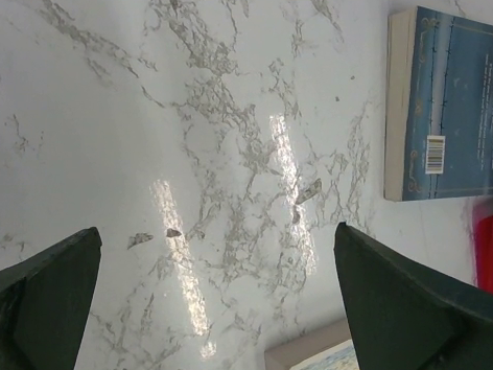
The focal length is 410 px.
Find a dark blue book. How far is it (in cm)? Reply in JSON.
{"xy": [468, 90], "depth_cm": 34.0}
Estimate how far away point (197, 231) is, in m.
0.26
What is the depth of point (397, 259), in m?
0.11
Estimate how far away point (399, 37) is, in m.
0.31
